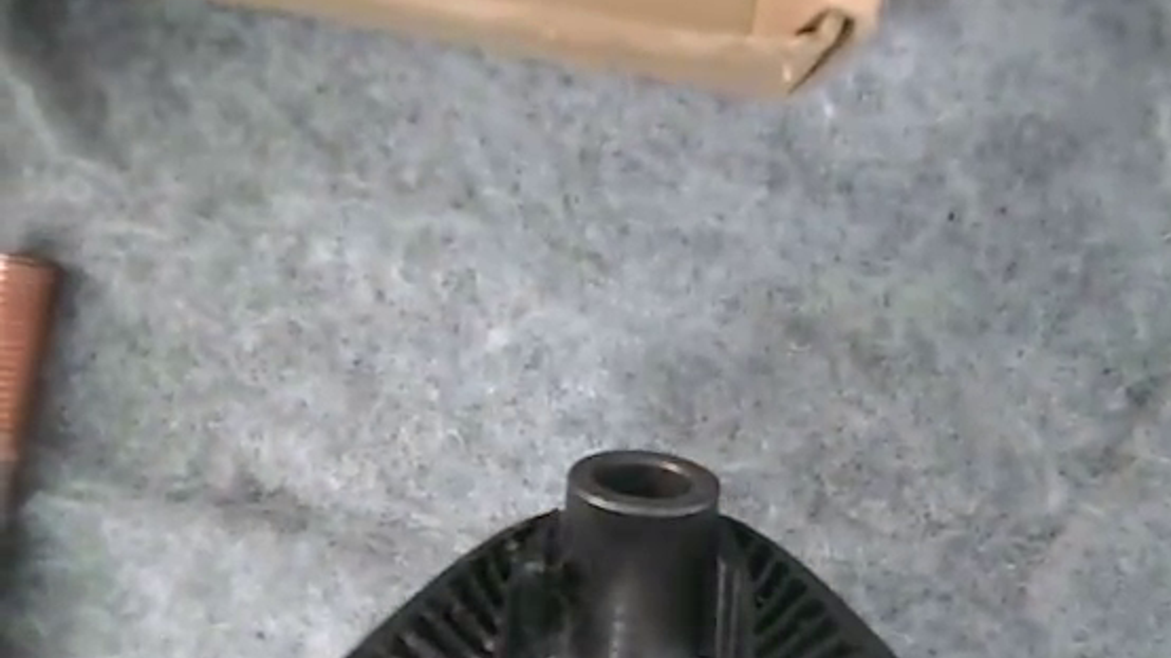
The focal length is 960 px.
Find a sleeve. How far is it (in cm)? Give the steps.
Position in the image: (639, 604)
Edge pixels: (567, 605), (717, 613)
Apparent size = √((717 - 567)² + (613 - 605)²) = 150 px
Physical size ≈ 1.9 cm
Depth = focal length · physical size / apparent size = 960 · 1.9 / 150 = 12.2 cm
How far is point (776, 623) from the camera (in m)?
0.11
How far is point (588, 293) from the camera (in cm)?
14.3
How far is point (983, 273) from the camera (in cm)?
14.1
